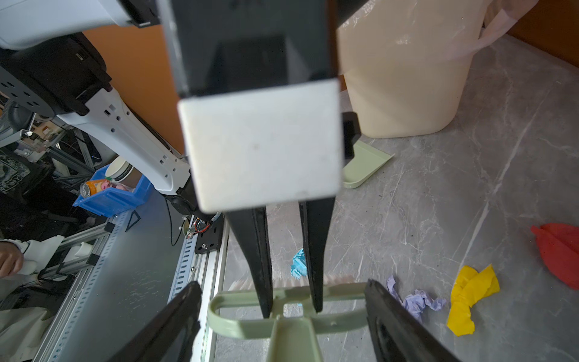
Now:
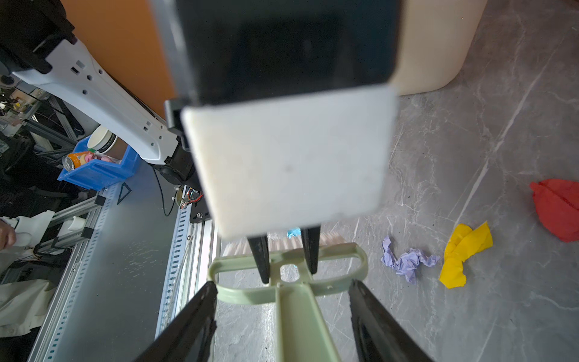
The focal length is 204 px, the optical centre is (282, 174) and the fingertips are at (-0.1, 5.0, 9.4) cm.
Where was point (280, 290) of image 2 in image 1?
[279, 322]
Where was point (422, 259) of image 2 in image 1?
[428, 302]
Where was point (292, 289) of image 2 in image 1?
[292, 323]
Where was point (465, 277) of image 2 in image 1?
[473, 324]
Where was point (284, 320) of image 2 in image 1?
[278, 353]
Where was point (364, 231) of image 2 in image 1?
[368, 269]
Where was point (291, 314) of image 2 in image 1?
[287, 349]
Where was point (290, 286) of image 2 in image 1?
[290, 320]
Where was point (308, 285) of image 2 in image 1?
[310, 319]
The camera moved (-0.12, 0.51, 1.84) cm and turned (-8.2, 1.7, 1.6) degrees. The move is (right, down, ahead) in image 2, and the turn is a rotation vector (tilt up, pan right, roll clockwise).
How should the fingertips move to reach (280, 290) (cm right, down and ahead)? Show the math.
Same point in image 1: (279, 322)
Lens distortion: small
Without the rotation = (279, 322) rotated by (8.2, -1.7, -1.6) degrees = (277, 282)
Shift in y = 282 - 290 = -8 px, too small to triangulate
Estimated depth: about 10.5 cm
Right of the camera: about -0.1 cm
Down from the camera: about 5.6 cm
Offset = (right, down, depth) - fingertips = (-0.1, 5.6, 10.5) - (-0.1, 5.0, 9.4) = (0.0, 0.6, 1.1) cm
Is that point where the fingertips would close? maybe
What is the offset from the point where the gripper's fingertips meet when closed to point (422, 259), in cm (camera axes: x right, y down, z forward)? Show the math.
Same point in image 1: (428, 302)
Lens distortion: small
Without the rotation = (428, 302) rotated by (8.2, -1.7, -1.6) degrees = (412, 259)
Shift in x = 412 - 422 = -10 px
Pixels from centre = 412 - 282 = 130 px
Depth = (focal length * move right - pixels from centre * move ahead) / shift = (204 * (-0.12) - 130 * 1.84) / (-10) = (-24.48 - 239.2) / (-10) = -263.68 / (-10) = 26.4 cm
Right of the camera: about 18.3 cm
Down from the camera: about 10.3 cm
Offset = (right, down, depth) - fingertips = (18.3, 10.3, 26.4) - (-0.1, 5.0, 9.4) = (18.4, 5.3, 17.0) cm
Is that point where the fingertips would close? no
